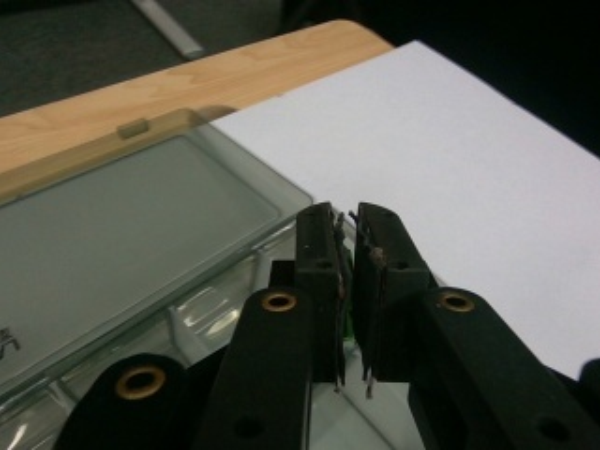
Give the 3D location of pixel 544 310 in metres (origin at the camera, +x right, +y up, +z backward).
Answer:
(0.155, -0.054, -0.255)

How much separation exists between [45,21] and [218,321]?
5.501 feet

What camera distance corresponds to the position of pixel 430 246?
270 millimetres

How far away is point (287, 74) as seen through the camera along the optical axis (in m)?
0.393

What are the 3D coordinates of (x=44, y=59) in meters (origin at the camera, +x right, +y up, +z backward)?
(-0.826, 0.536, -1.316)

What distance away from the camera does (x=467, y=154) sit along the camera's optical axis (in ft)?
1.100

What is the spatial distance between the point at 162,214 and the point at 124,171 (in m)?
0.044

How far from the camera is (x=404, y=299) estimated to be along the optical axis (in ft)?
0.261

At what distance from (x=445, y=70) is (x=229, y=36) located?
137.0cm

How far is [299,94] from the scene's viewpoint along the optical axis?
1.126 feet

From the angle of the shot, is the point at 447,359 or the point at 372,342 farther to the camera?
the point at 372,342

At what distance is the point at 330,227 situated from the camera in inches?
4.03

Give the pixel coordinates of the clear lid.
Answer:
(85, 254)

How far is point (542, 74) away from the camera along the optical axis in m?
0.482

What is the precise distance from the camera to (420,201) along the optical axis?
0.962 ft

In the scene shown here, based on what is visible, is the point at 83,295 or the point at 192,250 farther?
the point at 192,250

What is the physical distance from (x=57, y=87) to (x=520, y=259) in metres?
1.399

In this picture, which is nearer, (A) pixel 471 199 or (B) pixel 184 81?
(A) pixel 471 199
